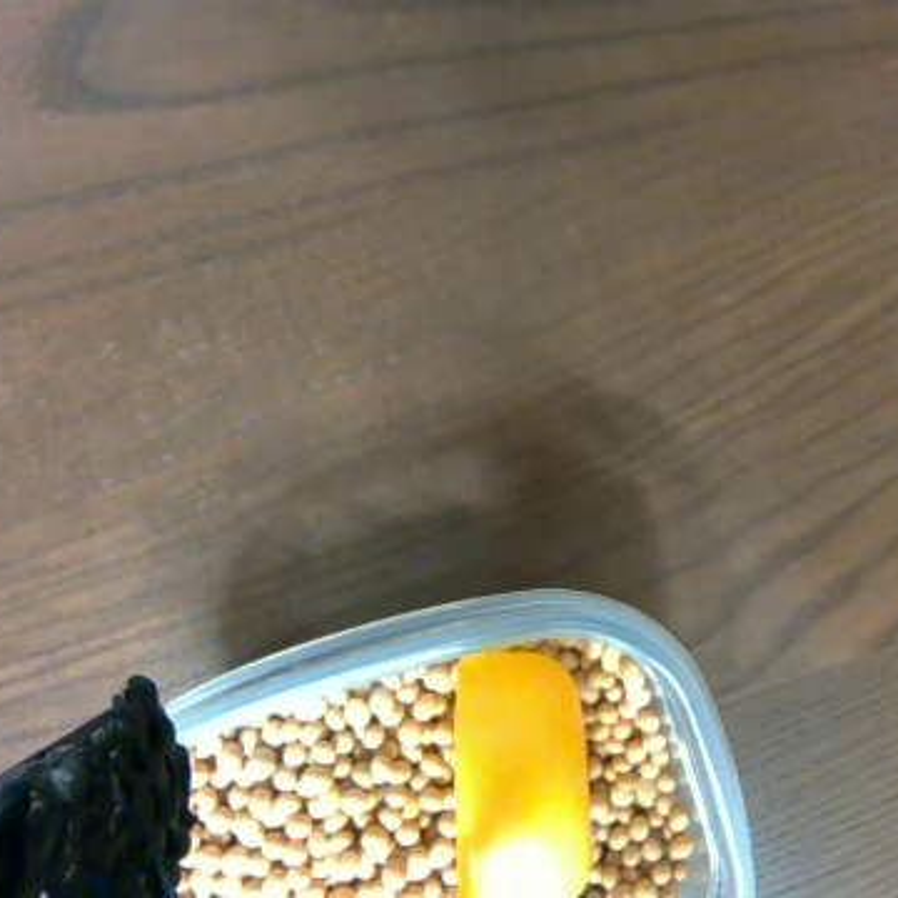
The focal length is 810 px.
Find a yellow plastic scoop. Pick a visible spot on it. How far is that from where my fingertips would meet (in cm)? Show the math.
Where the fingertips would meet: pixel (552, 741), depth ≈ 9.5 cm
Yellow plastic scoop: pixel (525, 831), depth ≈ 18.2 cm
Ahead = object depth − fingertip depth = 18.2 − 9.5 = 8.7 cm
Right of the fingertips ≈ -0.6 cm
Down from the fingertips ≈ 5.3 cm
Straight-line distance = √(ahead² + right² + down²) = √(8.7² + (-0.6)² + 5.3²) = 10.2 cm
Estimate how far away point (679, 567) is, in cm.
28.1
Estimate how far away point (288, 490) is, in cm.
26.7
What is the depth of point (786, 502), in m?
0.28
